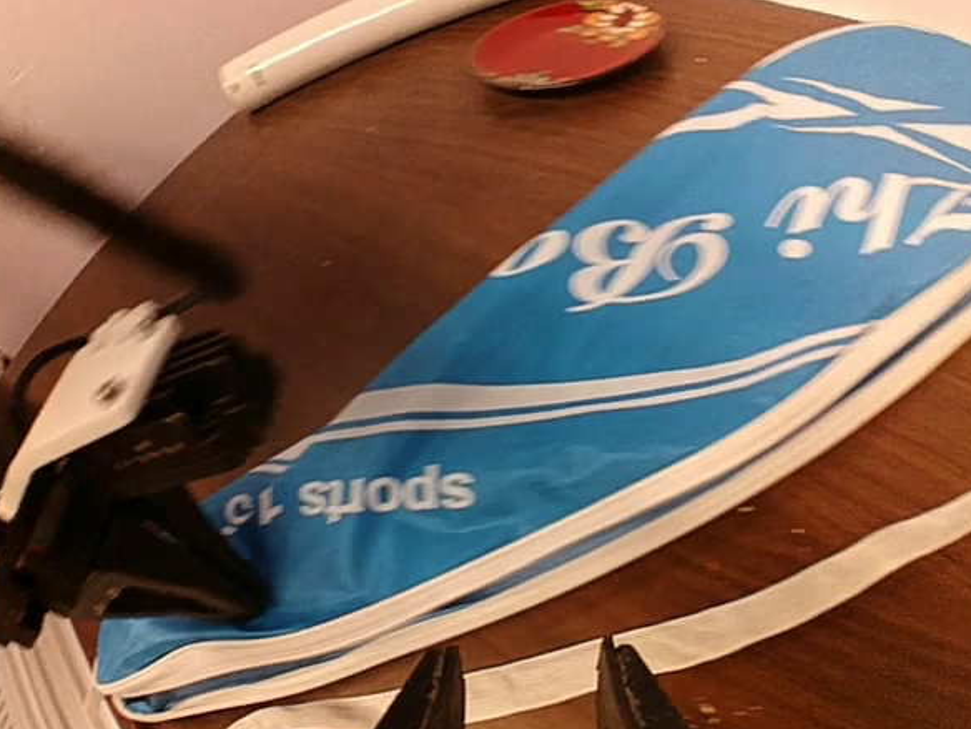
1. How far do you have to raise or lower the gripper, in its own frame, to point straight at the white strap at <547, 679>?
3.5 inches down
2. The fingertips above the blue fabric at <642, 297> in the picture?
no
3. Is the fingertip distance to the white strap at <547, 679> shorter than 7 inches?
yes
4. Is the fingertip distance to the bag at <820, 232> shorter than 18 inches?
yes
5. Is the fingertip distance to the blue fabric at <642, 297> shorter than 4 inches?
no
